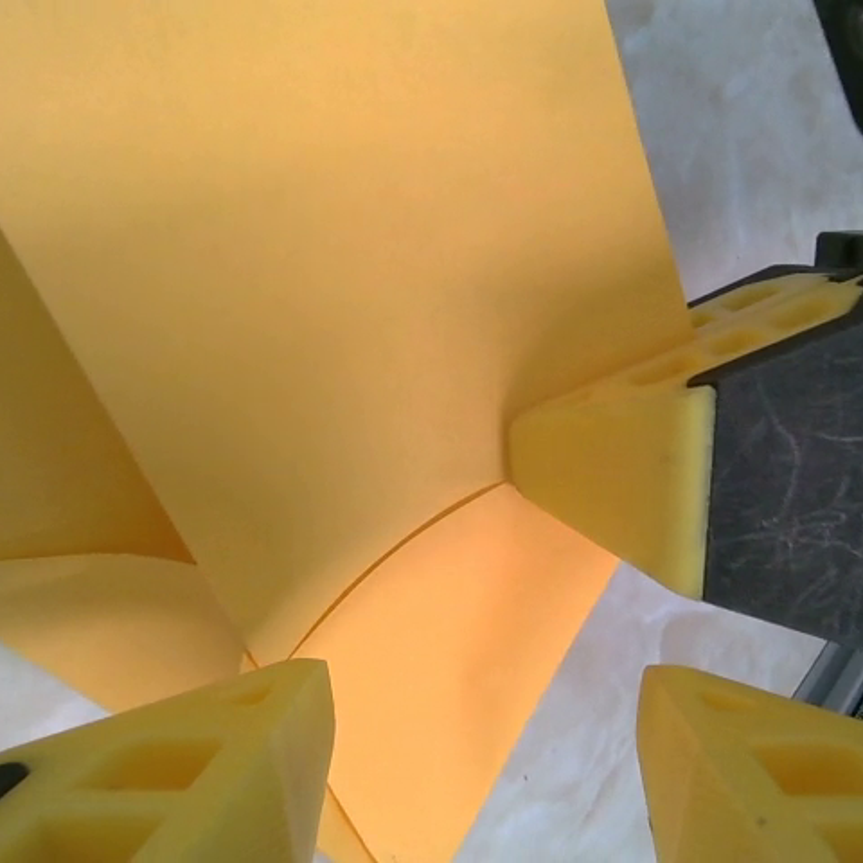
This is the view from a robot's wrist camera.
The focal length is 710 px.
In a straight line, how far is the orange-yellow paper @ (322, 234) from the fingertips? A rough figure will do.
Answer:
6 centimeters
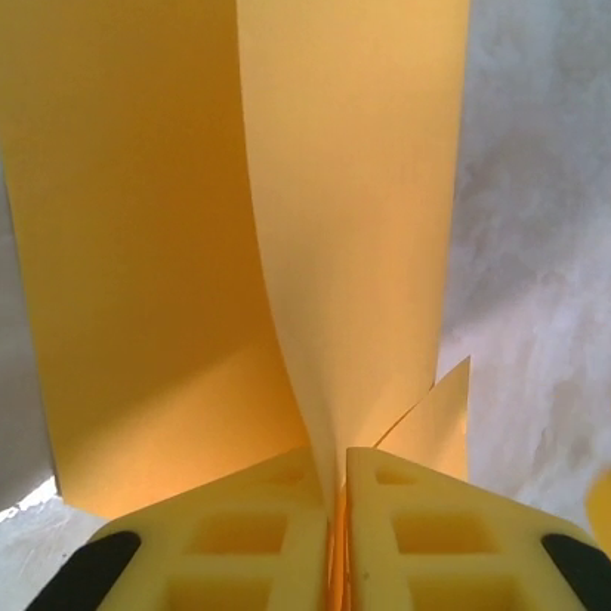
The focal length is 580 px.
In a straight line, how far is the paper @ (225, 79) from the fingertips? A rough figure will do.
Answer:
7 centimeters
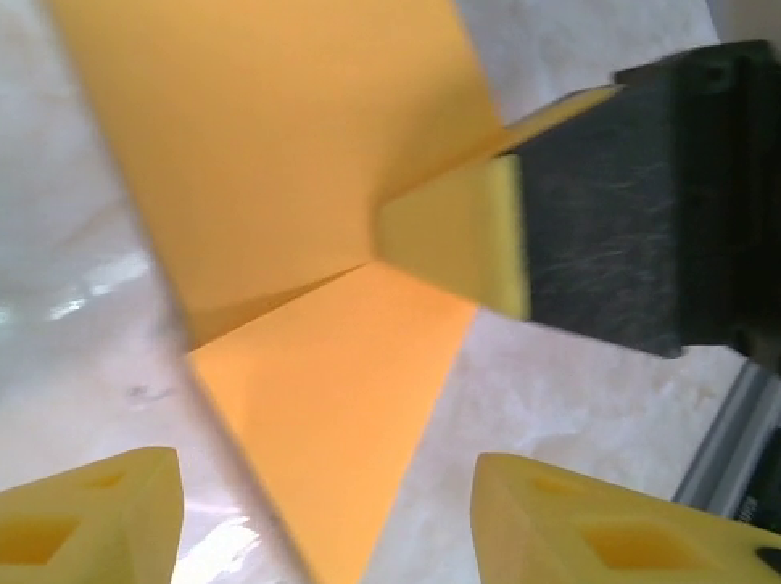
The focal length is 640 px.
In a straight line, how far is the orange-yellow paper @ (266, 42) from the fingertips? A rough figure will do.
Answer:
9 centimeters
